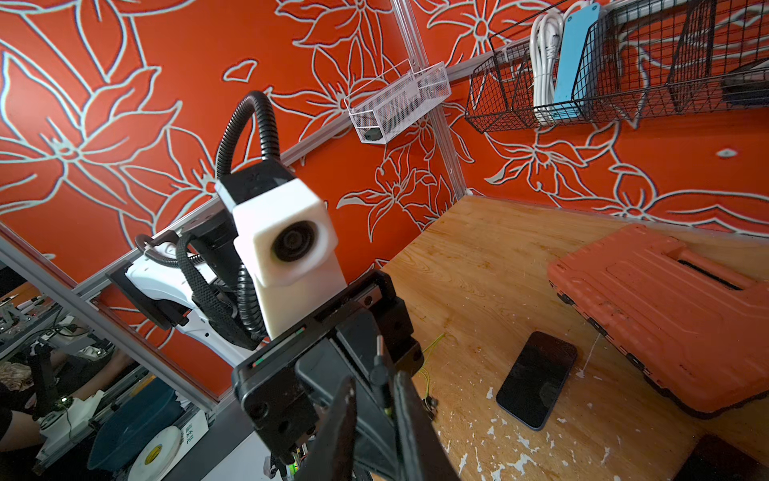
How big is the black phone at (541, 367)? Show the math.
Actual size ≈ 14.4 cm
Opposite edges: (516, 417), (556, 338)
Apparent size = √((556 − 516)² + (417 − 338)²) = 89 px
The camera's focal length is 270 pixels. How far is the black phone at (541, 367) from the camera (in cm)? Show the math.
Distance from the camera = focal length × actual size / apparent size = 270 × 14.4 / 89 = 43.7 cm
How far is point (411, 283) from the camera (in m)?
0.755
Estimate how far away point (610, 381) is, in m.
0.395
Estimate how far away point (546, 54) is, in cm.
47.8
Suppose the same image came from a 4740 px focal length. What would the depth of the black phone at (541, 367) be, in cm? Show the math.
Distance from the camera = focal length × actual size / apparent size = 4740 × 14.4 / 89 = 766.9 cm
